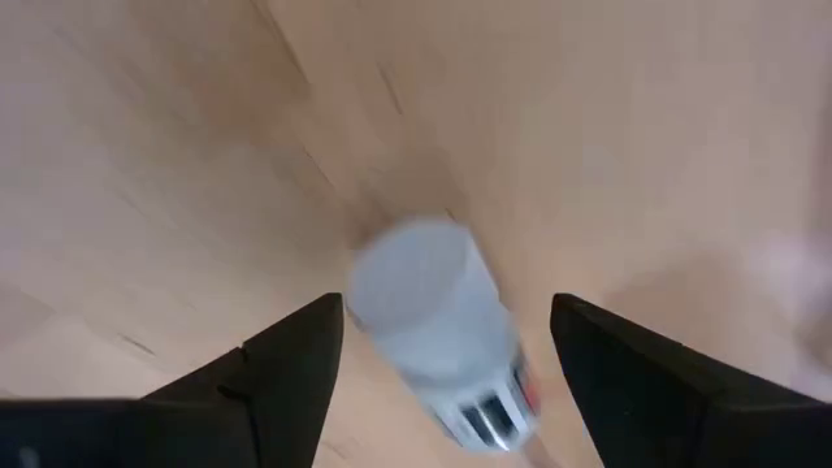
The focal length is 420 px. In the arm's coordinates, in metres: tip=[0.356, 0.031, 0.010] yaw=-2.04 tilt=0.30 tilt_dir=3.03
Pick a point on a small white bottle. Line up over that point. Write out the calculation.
Small white bottle: pixel (436, 330)
Spot straight below the gripper: (452, 309)
Error right in the picture ≈ -0.006 m
Error up in the picture ≈ 0.003 m
Picture right, in the arm's axes = (cos(yaw), sin(yaw)) = (cos(-2.04), sin(-2.04)) = (-0.452, -0.892)
Picture up, in the arm's axes = (-sin(yaw), cos(yaw)) = (0.892, -0.452)
Move = error right × picture right + error up × picture up = -0.006 × (-0.452, -0.892) + 0.003 × (0.892, -0.452) = (0.005, 0.004) m
Goal = tip + move = (0.356, 0.031) + (0.005, 0.004) = (0.361, 0.035) m
Length of the move = √(0.005² + 0.004²) = 0.006 m
Lined up before the move (within 0.02 m)? 0.006 < 0.02, so yes
